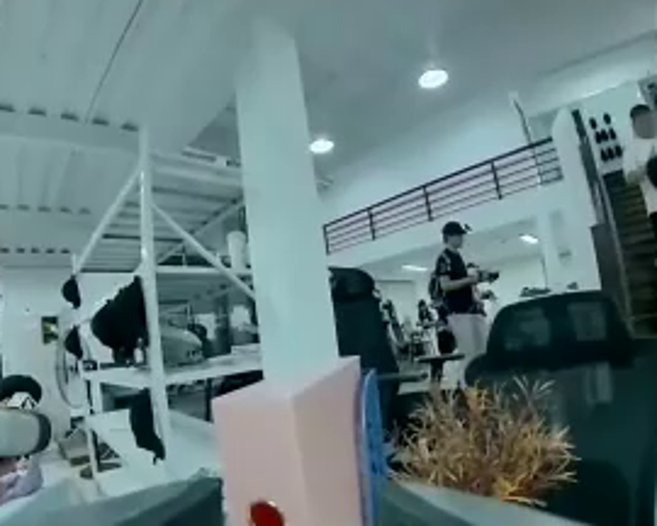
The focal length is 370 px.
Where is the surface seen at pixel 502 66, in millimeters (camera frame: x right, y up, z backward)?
(3018, 3397, -5749)

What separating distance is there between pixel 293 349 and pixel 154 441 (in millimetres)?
627

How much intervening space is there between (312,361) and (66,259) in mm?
5541

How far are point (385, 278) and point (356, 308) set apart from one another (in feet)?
19.02

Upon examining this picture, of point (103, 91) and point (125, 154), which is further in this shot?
point (125, 154)

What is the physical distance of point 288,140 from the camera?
5.180 ft

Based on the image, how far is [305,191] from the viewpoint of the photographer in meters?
1.59

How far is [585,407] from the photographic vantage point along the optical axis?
0.69 meters

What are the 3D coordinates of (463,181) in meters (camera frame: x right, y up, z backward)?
(2.464, 1.497, -6.520)

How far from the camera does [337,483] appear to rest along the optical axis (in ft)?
0.83

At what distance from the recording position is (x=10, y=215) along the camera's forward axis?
341.7 centimetres

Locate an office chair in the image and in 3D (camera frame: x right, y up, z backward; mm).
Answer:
[597, 393], at (590, -273, -683)

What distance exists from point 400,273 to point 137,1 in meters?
6.61

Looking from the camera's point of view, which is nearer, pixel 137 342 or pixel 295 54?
pixel 137 342

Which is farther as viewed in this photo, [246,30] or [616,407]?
[246,30]

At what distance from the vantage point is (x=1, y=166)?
257.9cm

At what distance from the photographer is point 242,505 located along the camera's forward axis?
0.20m

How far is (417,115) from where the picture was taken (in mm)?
6984
